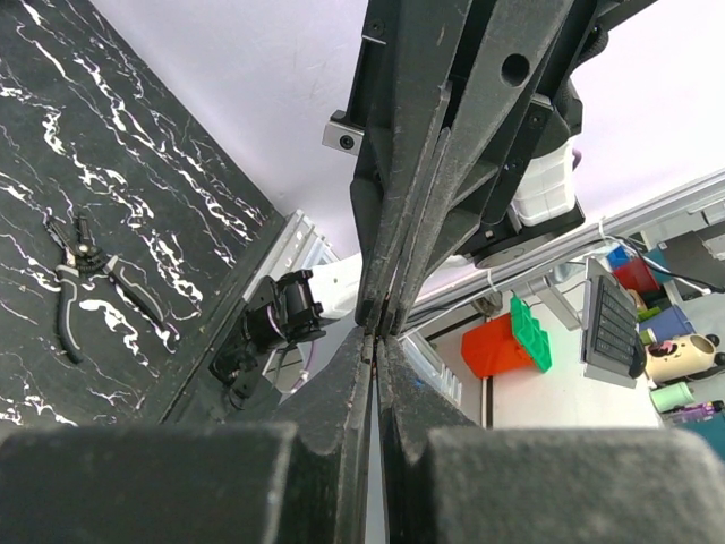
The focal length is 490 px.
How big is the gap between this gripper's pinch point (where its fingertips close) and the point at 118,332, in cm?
49.3

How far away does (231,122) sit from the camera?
0.829 meters

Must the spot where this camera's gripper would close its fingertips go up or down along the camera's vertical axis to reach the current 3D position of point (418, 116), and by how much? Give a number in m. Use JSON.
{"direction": "up", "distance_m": 0.063}

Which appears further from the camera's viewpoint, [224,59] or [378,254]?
[224,59]

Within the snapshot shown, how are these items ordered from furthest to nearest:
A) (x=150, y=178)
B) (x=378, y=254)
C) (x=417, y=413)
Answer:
(x=150, y=178) → (x=378, y=254) → (x=417, y=413)

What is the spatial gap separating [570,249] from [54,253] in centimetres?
73.2

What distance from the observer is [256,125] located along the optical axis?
2.709 ft

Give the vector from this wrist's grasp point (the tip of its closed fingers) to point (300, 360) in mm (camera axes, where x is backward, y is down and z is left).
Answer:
(-622, 120, 99)

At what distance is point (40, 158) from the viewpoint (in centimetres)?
56.7

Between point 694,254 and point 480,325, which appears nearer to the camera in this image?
point 694,254

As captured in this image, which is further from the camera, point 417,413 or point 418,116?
point 418,116

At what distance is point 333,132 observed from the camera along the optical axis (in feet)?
0.643

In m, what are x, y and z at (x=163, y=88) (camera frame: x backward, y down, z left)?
(-0.777, -0.286, 0.310)

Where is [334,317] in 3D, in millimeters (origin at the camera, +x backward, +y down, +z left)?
(-622, 58, 34)

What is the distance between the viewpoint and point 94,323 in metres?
0.537

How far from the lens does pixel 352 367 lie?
4.12 inches

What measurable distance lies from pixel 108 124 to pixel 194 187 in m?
0.138

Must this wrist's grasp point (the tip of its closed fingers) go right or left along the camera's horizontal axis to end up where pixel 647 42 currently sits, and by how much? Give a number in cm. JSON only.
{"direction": "right", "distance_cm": 37.4}

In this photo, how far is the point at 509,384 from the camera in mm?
3147

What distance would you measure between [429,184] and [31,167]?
578 millimetres

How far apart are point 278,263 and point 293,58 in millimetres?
320

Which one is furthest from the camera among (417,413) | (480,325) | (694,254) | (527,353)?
(480,325)

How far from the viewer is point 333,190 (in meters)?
0.878

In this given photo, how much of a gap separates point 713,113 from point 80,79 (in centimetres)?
86.5

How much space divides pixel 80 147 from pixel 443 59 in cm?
61.0

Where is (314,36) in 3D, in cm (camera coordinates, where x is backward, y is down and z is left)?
(-71.8, -34.3, 7.0)

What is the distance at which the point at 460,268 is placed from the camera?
36.40 inches
